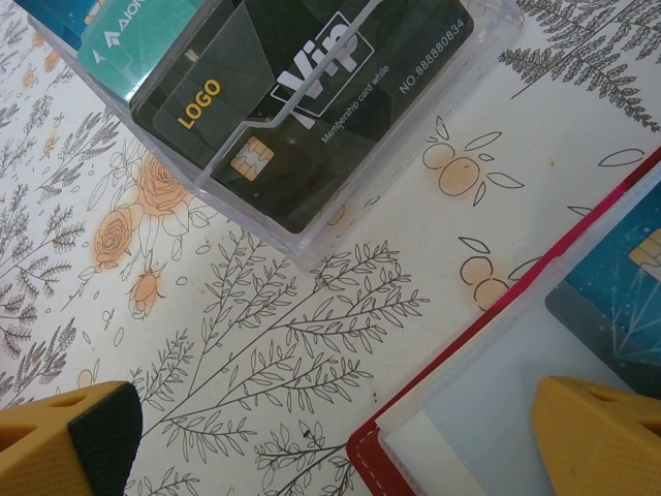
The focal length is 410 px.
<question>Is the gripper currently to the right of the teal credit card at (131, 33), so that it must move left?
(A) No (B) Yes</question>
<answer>B</answer>
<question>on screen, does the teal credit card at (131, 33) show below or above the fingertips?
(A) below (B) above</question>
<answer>B</answer>
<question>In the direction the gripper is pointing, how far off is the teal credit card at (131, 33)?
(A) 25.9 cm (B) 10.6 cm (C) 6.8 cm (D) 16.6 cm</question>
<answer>C</answer>
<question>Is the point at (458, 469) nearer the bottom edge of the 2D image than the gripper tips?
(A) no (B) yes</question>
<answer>B</answer>
